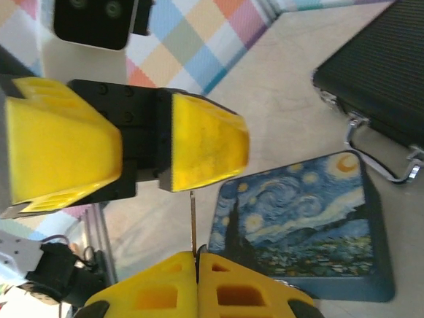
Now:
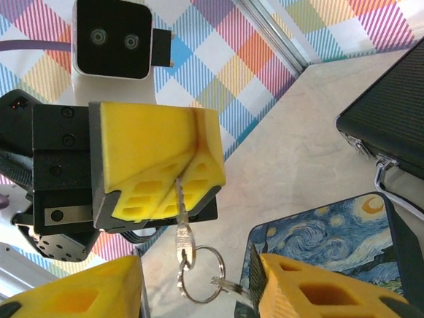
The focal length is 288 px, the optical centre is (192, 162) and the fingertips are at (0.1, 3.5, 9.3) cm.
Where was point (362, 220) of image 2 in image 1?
[335, 178]
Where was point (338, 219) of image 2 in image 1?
[312, 176]
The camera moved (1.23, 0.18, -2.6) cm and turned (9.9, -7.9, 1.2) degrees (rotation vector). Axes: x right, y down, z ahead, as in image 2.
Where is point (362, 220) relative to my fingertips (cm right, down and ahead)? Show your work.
Match in image 1: (335, 178)
Lens distortion: small
With the camera's turn undone = (335, 178) rotated by (-9.9, 7.9, -1.2) degrees = (394, 229)
Parallax in x = 394 − 362 = 32 px
Pixels from centre = 394 − 192 = 202 px
Depth = (focal length × move right − pixels from centre × move ahead) ÷ parallax = (288 × 1.23 − 202 × (-2.6)) ÷ 32 = (354.24 − (-525.2)) ÷ 32 = 879.44 ÷ 32 = 27.5 cm
Right of the camera ≈ 16.4 cm
Down from the camera ≈ 5.6 cm
Offset = (right, down, depth) − fingertips = (16.4, 5.6, 27.5) − (0.1, 3.5, 9.3) = (16.3, 2.1, 18.2) cm
Is that point where the fingertips would close? no
